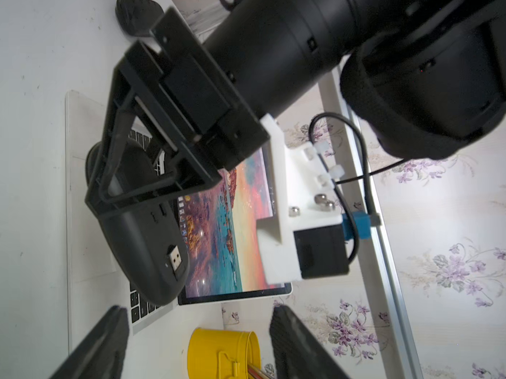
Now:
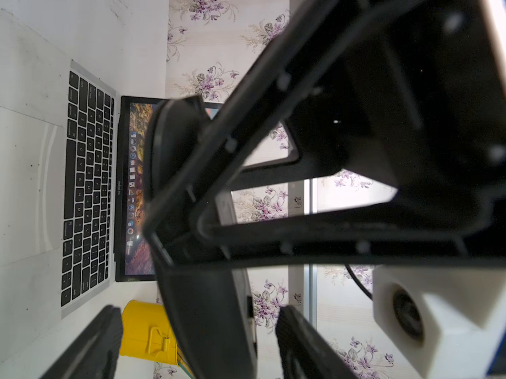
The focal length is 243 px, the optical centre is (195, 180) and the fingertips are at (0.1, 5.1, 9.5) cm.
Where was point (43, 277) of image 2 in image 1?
[114, 293]
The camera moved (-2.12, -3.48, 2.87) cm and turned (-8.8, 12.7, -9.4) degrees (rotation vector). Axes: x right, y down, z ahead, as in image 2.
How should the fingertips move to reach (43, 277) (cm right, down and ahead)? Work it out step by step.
Same point in image 1: (114, 293)
Lens distortion: small
Without the rotation = (114, 293) rotated by (8.8, -12.7, 9.4) degrees = (39, 240)
Shift in y = 240 - 277 = -37 px
Pixels from centre = 240 - 180 = 60 px
Depth = (focal length × move down - pixels from centre × move ahead) / shift = (243 × (-3.48) - 60 × 2.87) / (-37) = (-845.64 - 172.2) / (-37) = -1017.84 / (-37) = 27.5 cm
Right of the camera ≈ -17.3 cm
Down from the camera ≈ 10.3 cm
Offset = (right, down, depth) - fingertips = (-17.3, 10.3, 27.5) - (0.1, 5.1, 9.5) = (-17.4, 5.2, 18.0) cm
Between the fingers? no
